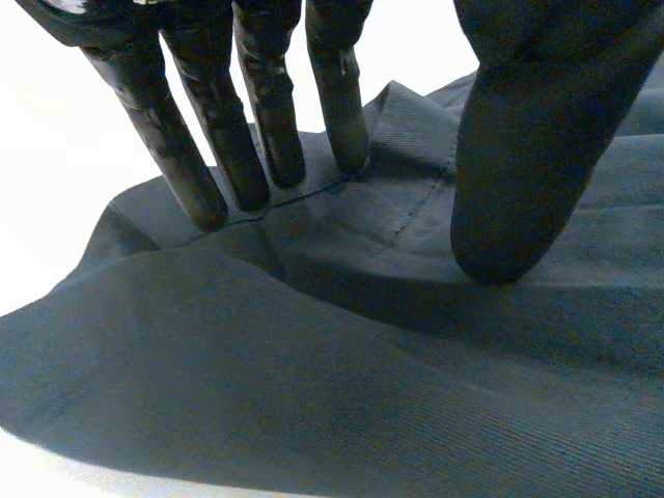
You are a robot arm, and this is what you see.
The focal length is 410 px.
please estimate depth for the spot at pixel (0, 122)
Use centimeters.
The depth is 42.2 centimeters.

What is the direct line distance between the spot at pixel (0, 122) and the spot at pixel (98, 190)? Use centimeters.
That's roughly 11.2 centimeters.

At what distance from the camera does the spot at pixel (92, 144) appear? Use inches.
It's 19.2 inches away.

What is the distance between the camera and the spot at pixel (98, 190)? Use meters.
The depth is 0.496 meters.

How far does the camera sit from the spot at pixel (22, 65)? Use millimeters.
429 millimeters, roughly.

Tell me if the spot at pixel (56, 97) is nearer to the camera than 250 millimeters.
No

